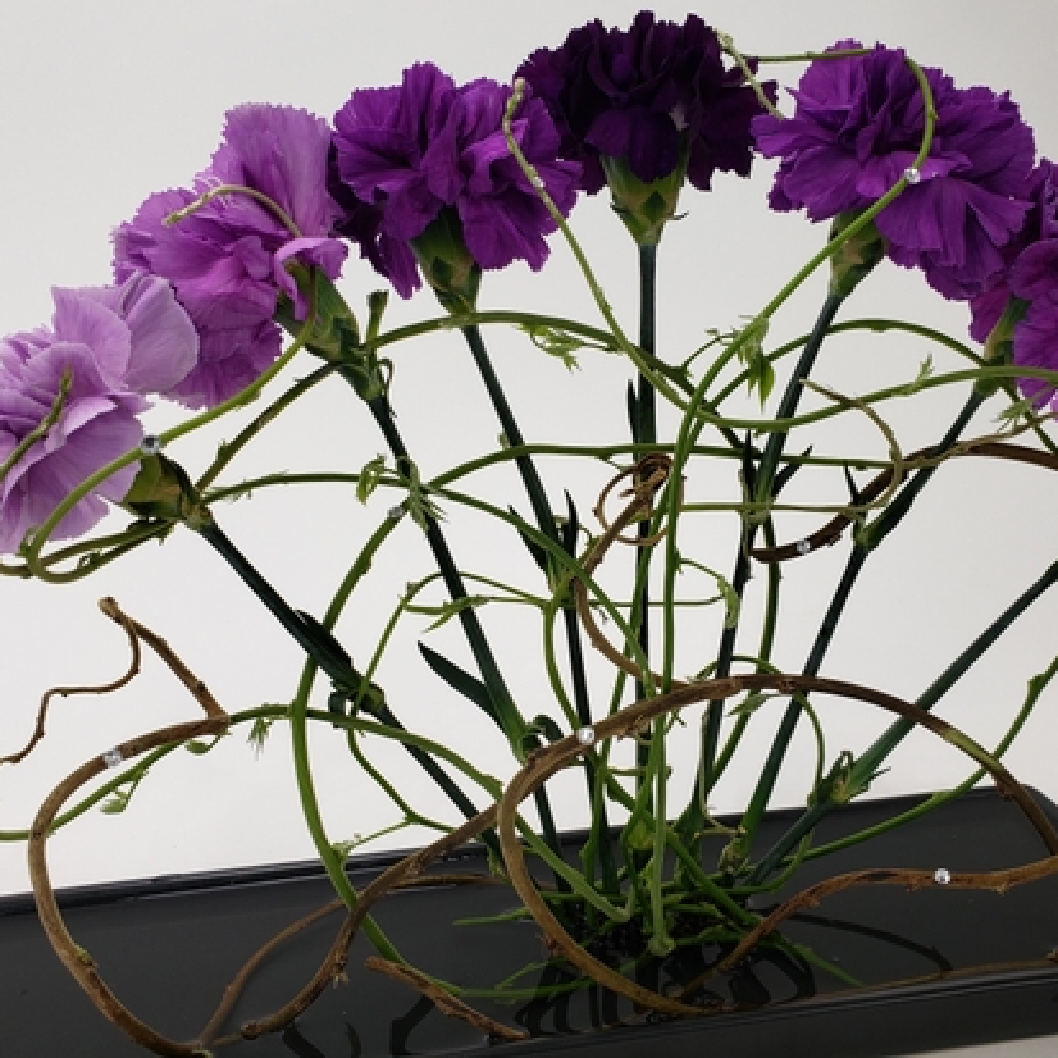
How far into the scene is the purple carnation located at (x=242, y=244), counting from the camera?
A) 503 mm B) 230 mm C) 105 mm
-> A)
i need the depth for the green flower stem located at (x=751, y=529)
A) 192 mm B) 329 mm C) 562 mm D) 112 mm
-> C)
